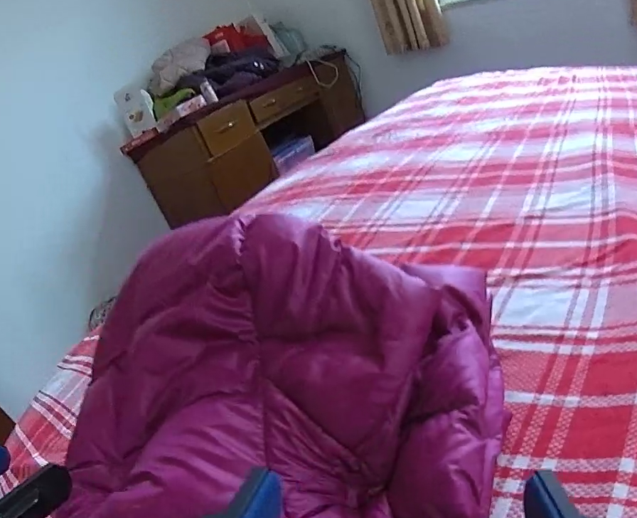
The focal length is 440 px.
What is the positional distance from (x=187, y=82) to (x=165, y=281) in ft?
6.461

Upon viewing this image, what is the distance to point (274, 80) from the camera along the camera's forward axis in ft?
6.363

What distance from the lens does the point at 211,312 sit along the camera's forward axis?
0.650 feet

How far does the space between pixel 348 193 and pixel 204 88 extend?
5.081 feet

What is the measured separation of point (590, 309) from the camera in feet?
0.736

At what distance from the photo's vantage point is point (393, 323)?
173 millimetres

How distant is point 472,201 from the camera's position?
416 millimetres

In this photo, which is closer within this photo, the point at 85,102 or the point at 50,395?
the point at 50,395

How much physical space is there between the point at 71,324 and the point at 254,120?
121.6cm

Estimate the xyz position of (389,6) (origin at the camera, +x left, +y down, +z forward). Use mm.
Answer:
(-298, -1374, 2019)

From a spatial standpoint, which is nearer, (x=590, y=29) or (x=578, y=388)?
(x=578, y=388)

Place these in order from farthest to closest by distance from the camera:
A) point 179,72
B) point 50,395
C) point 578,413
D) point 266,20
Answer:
point 266,20
point 179,72
point 50,395
point 578,413

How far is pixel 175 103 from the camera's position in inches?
73.69

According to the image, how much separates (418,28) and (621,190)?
80.47 inches

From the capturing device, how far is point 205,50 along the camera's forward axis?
6.552 ft

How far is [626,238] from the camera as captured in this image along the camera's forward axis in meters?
0.270

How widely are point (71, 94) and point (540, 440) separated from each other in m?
2.184

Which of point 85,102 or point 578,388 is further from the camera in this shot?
point 85,102

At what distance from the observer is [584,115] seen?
54.8 centimetres

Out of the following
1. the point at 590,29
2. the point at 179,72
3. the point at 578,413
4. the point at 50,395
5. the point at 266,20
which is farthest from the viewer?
the point at 266,20

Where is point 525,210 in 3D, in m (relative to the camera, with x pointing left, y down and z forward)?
(-0.185, -0.051, 0.365)

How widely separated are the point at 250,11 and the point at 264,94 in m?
0.951

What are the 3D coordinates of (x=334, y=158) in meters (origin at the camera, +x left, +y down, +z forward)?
(-0.023, -0.174, 0.735)
